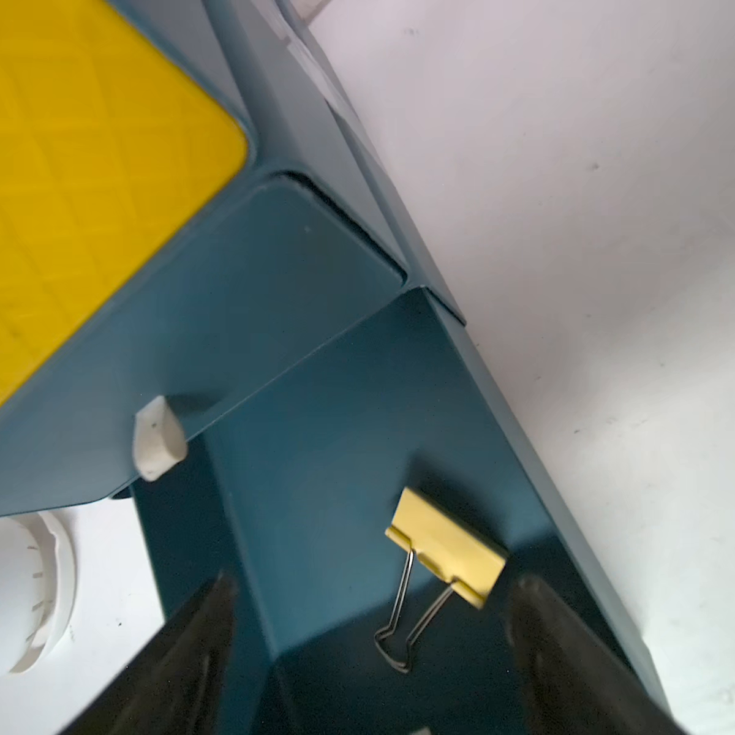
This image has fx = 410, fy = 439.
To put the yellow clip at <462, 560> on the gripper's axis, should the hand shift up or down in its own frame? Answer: down
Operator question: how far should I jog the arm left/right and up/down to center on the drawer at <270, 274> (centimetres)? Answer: left 3 centimetres, up 6 centimetres
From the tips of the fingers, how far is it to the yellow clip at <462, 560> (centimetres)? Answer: 10 centimetres
